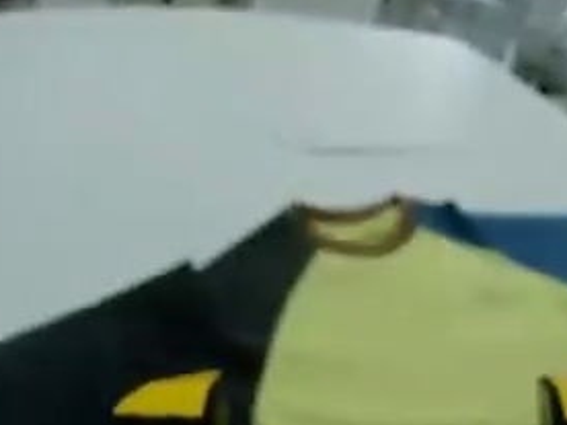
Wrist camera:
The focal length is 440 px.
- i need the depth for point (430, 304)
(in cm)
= 34.9
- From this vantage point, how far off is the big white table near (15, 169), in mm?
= 394
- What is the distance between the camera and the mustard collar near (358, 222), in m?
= 0.419
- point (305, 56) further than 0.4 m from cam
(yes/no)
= Yes.
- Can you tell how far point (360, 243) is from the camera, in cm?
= 39.7
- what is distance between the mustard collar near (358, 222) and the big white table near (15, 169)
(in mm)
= 362
